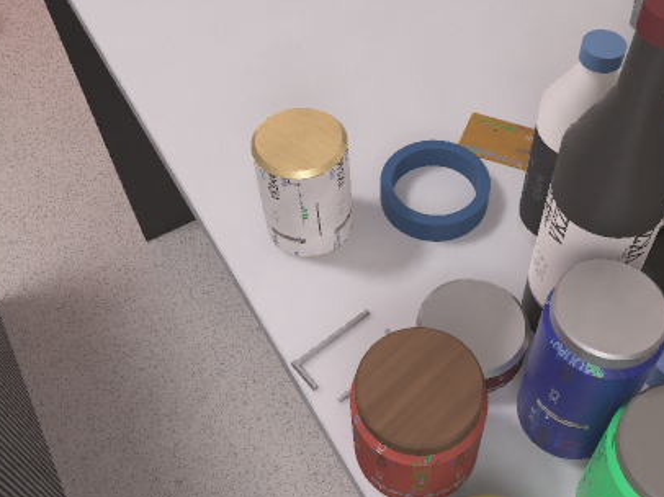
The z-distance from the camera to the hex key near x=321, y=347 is 24.1 inches.
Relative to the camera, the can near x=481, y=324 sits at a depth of 22.9 inches.
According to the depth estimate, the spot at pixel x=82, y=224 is 65.5 inches from the camera.
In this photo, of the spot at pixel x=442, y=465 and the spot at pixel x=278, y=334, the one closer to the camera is the spot at pixel x=442, y=465.
